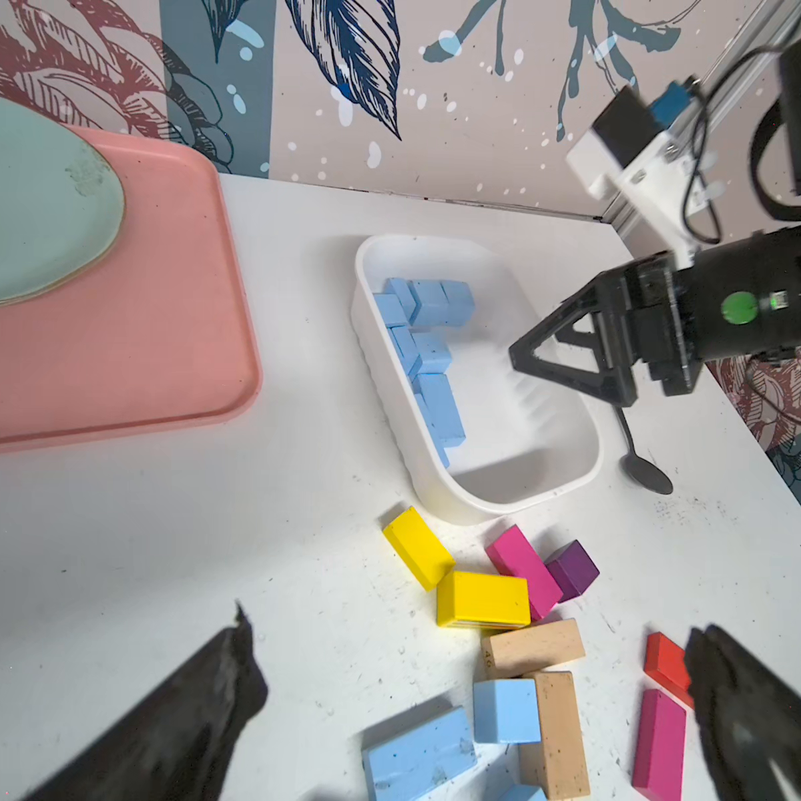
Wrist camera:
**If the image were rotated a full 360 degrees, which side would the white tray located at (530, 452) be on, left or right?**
right

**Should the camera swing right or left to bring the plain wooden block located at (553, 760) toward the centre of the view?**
right

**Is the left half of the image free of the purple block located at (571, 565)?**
yes

